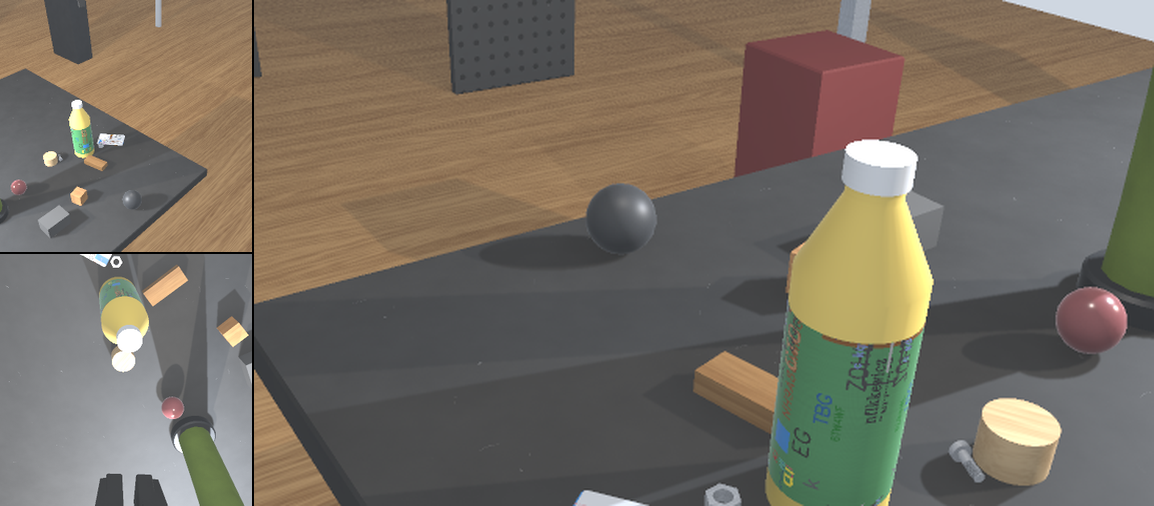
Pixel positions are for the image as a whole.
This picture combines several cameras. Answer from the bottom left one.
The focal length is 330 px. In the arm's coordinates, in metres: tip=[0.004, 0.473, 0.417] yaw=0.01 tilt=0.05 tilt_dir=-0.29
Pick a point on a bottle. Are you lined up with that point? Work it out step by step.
Bottle: pixel (122, 314)
Where the gripper would land: (98, 260)
Offset right in the picture: about 0.027 m
Offset up in the picture: about -0.035 m
Picture right, in the arm's axes = (cos(yaw), sin(yaw)) = (cos(0.01), sin(0.01)) = (1.000, 0.010)
Picture up, in the arm's axes = (-sin(yaw), cos(yaw)) = (-0.010, 1.000)
Move = offset right * picture right + offset up * picture up = 0.027 * (1.000, 0.010) + (-0.035) * (-0.010, 1.000) = (0.027, -0.035) m
New position = tip + move = (0.004, 0.473) + (0.027, -0.035) = (0.031, 0.438) m
Length of the move = sqrt(0.027^2 + (-0.035)^2) = 0.044 m
Lined up (within 0.02 m)? 0.044 >= 0.02, so no
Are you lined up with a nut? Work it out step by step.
Nut: pixel (116, 257)
Where the gripper would land: (98, 260)
Offset right in the picture: about 0.027 m
Offset up in the picture: about 0.007 m
Picture right, in the arm's axes = (cos(yaw), sin(yaw)) = (cos(0.01), sin(0.01)) = (1.000, 0.010)
Picture up, in the arm's axes = (-sin(yaw), cos(yaw)) = (-0.010, 1.000)
Move = offset right * picture right + offset up * picture up = 0.027 * (1.000, 0.010) + 0.007 * (-0.010, 1.000) = (0.027, 0.007) m
New position = tip + move = (0.004, 0.473) + (0.027, 0.007) = (0.031, 0.480) m
Length of the move = sqrt(0.027^2 + 0.007^2) = 0.028 m
Lined up (within 0.02 m)? 0.028 >= 0.02, so no
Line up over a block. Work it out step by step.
Block: pixel (164, 285)
Where the gripper would land: (98, 260)
Offset right in the picture: about 0.106 m
Offset up in the picture: about -0.034 m
Picture right, in the arm's axes = (cos(yaw), sin(yaw)) = (cos(0.01), sin(0.01)) = (1.000, 0.010)
Picture up, in the arm's axes = (-sin(yaw), cos(yaw)) = (-0.010, 1.000)
Move = offset right * picture right + offset up * picture up = 0.106 * (1.000, 0.010) + (-0.034) * (-0.010, 1.000) = (0.106, -0.033) m
New position = tip + move = (0.004, 0.473) + (0.106, -0.033) = (0.110, 0.440) m
Length of the move = sqrt(0.106^2 + (-0.033)^2) = 0.111 m
Lined up before moving (within 0.02 m)? 0.111 >= 0.02, so no
